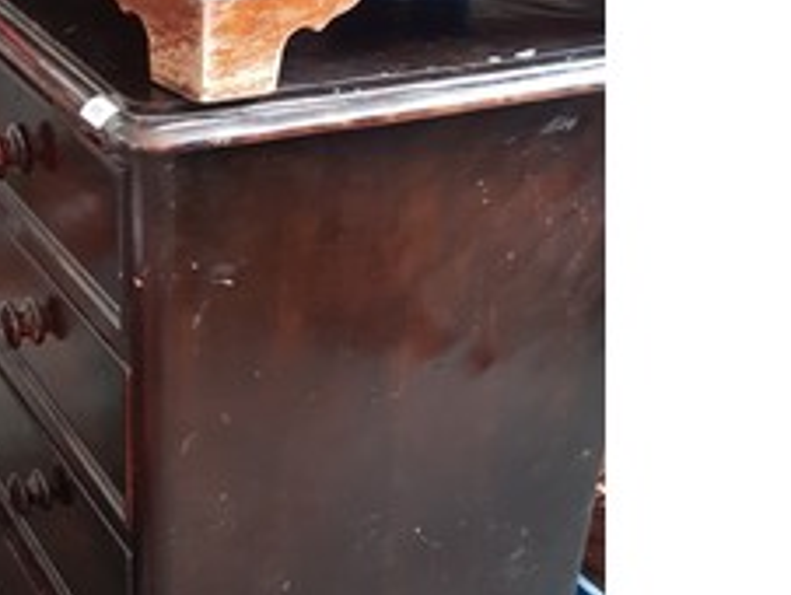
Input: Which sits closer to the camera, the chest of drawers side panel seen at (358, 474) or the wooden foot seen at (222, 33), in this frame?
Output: wooden foot
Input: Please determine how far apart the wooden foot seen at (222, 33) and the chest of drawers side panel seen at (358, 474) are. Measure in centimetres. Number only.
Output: 51
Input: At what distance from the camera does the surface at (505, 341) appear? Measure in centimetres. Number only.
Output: 194
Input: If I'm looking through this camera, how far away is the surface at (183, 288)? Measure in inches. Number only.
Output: 69
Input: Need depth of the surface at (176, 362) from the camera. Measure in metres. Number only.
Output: 1.79
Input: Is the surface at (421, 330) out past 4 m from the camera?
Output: No
